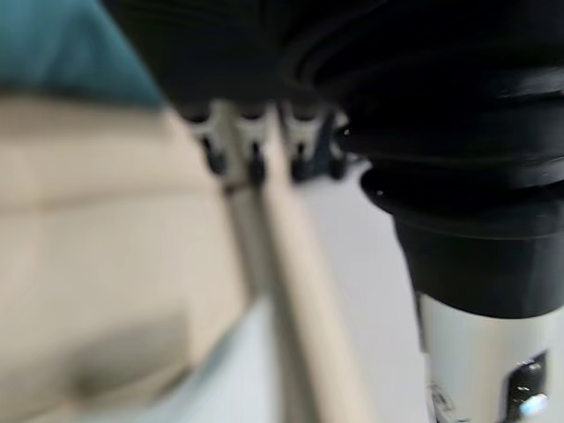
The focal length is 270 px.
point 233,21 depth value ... 63 mm
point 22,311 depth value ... 194 mm
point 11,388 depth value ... 179 mm
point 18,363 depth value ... 185 mm
